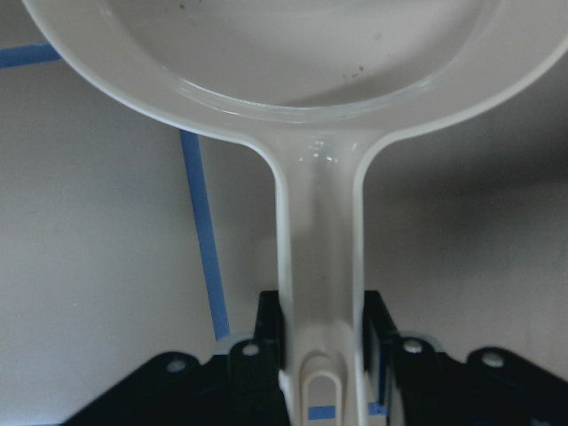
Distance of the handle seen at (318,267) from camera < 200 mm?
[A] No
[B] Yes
B
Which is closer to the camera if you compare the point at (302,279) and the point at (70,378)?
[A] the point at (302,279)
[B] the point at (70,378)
A
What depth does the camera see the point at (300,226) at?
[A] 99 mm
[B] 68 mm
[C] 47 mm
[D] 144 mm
D
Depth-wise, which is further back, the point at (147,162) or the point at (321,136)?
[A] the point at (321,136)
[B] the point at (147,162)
B
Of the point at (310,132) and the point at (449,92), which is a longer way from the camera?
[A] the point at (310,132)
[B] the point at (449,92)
B
